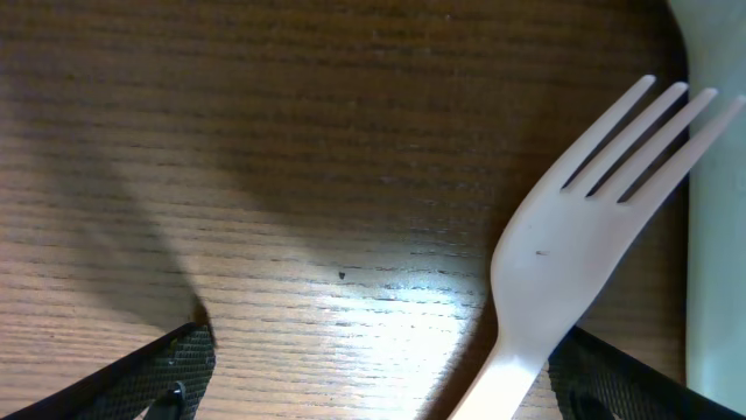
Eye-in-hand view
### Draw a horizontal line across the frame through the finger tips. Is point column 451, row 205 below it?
No.

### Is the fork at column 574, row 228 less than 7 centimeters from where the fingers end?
Yes.

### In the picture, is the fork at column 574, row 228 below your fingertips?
No.

